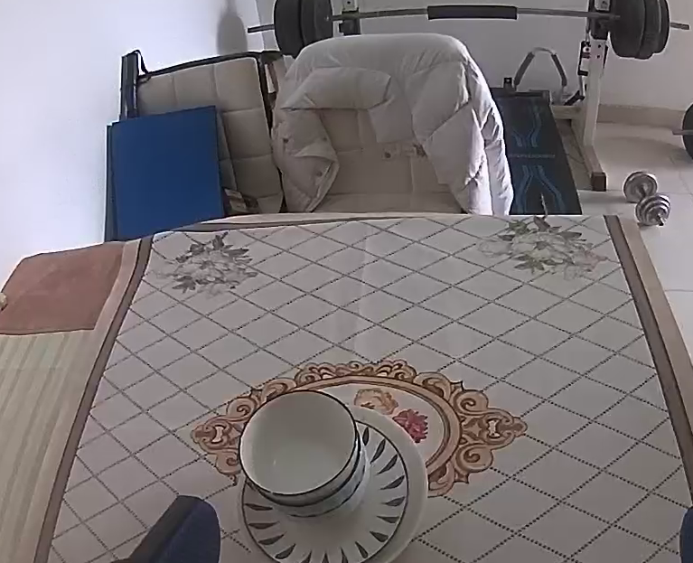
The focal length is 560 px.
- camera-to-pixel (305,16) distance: 1967 mm
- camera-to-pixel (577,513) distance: 526 mm
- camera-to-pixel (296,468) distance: 501 mm
